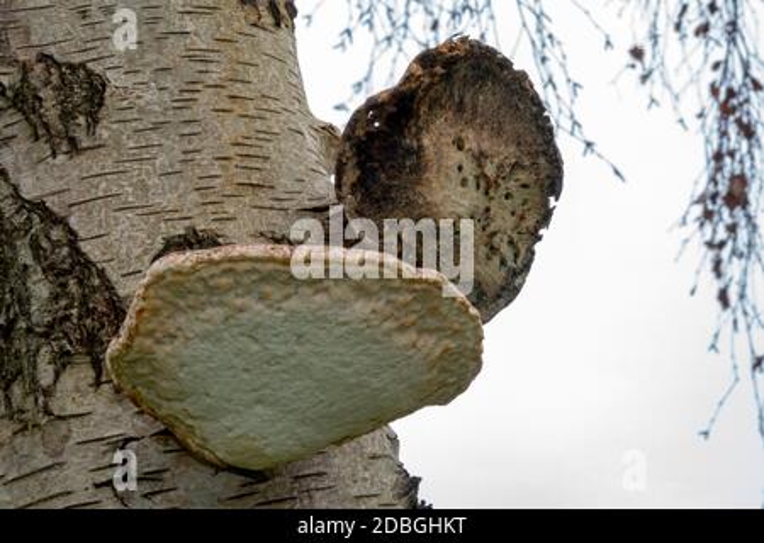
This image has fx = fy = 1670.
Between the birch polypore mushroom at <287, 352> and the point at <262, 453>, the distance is 76 mm.
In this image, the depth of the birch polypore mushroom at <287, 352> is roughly 773 mm.
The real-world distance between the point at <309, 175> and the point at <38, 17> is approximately 187 mm.
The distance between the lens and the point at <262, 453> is 825 mm.
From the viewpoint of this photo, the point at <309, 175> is 991 mm away.
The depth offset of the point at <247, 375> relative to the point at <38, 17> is -210 mm.
